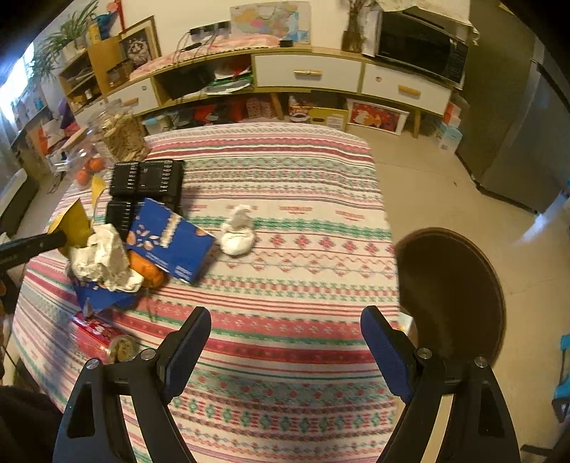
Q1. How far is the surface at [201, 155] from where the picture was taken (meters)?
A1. 0.344

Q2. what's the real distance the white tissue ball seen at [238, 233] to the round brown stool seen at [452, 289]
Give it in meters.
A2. 0.415

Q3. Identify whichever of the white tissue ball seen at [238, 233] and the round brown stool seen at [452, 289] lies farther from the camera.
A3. round brown stool

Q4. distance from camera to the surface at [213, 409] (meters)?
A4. 0.158

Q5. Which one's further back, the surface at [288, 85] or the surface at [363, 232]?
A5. surface at [288, 85]

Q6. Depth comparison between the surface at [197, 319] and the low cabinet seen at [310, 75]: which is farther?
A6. low cabinet seen at [310, 75]

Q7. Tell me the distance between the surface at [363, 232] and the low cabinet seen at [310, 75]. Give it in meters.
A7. 0.891

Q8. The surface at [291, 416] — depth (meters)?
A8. 0.157

